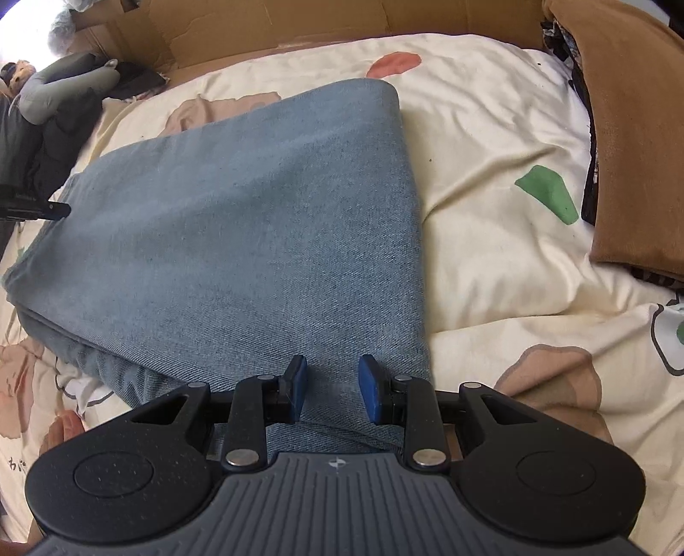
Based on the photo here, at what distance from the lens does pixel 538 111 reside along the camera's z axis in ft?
0.73

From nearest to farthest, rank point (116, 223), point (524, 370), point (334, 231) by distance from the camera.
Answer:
point (524, 370), point (334, 231), point (116, 223)

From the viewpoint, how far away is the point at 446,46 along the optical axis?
28.9cm

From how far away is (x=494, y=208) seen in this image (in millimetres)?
192

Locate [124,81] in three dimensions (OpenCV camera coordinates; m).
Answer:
(-0.486, -0.471, 0.477)

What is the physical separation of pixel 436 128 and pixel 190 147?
23.8 cm

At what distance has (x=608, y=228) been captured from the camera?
0.14m

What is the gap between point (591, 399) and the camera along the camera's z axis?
12.3 centimetres

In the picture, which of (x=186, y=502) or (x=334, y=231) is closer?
(x=186, y=502)

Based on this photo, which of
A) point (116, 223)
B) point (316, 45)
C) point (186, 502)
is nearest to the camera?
point (186, 502)

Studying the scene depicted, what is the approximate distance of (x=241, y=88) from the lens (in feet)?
1.16

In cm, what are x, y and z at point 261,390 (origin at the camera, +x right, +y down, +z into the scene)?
(-2.3, 2.9, 8.9)

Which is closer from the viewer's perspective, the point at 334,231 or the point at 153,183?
the point at 334,231

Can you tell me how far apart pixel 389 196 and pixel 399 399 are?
0.442ft

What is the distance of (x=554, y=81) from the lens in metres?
0.23

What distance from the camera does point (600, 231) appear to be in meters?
0.14

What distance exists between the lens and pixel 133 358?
7.13 inches

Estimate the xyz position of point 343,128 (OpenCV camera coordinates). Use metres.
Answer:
(0.003, -0.122, 0.218)

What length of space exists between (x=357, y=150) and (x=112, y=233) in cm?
24.0

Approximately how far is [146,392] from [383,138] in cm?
24.0

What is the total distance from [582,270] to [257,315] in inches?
7.68

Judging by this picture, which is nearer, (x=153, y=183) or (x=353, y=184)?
(x=353, y=184)

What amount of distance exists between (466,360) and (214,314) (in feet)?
0.49
